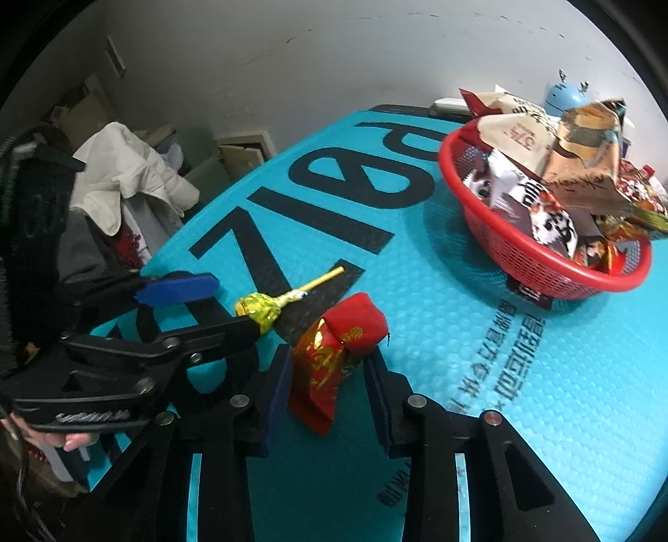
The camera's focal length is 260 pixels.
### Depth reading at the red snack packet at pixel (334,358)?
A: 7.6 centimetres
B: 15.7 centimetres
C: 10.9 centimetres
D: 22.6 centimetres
C: 10.9 centimetres

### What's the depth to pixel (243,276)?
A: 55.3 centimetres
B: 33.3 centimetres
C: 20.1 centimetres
C: 20.1 centimetres

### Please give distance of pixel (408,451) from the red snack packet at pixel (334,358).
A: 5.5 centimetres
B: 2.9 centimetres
A: 5.5 centimetres

